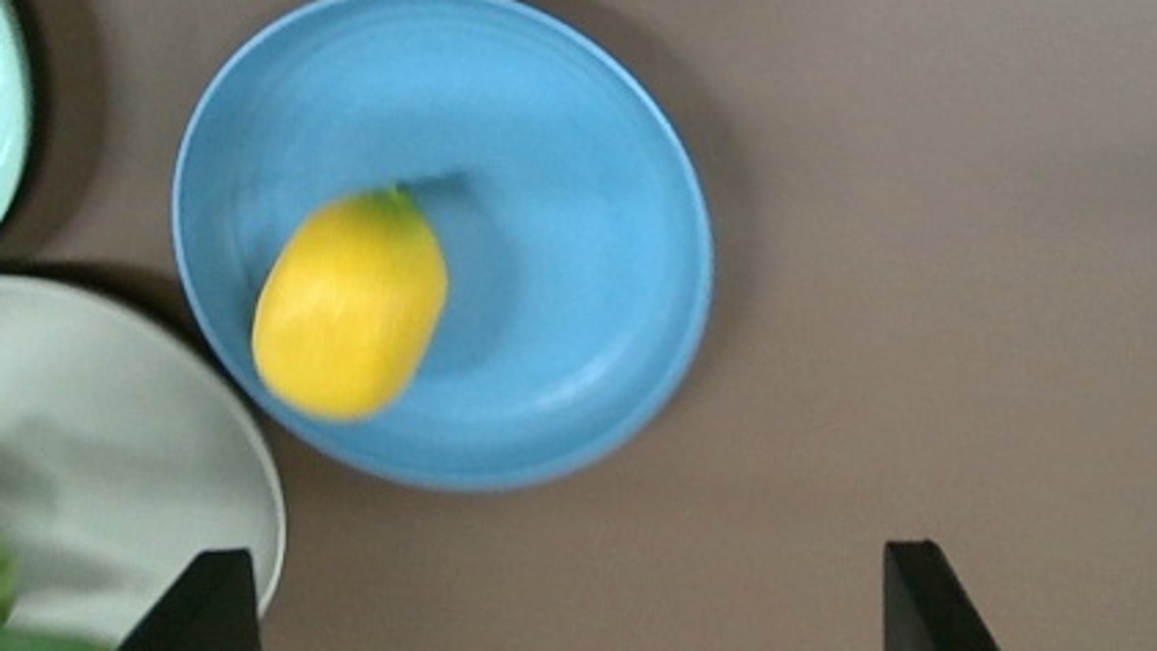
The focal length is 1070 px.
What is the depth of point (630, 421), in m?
0.406
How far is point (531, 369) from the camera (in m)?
0.419
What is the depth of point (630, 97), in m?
0.374
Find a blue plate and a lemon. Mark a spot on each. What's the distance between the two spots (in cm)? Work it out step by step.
Blue plate: at (548, 174), depth ≈ 39.4 cm
Lemon: at (353, 292), depth ≈ 35.2 cm
Gap across the image ≈ 7.2 cm
Depth gap = 39.4 - 35.2 = 4.2 cm
Distance = sqrt(gap across the image^2 + depth gap^2) = sqrt(7.2^2 + 4.2^2) = 8.3 cm
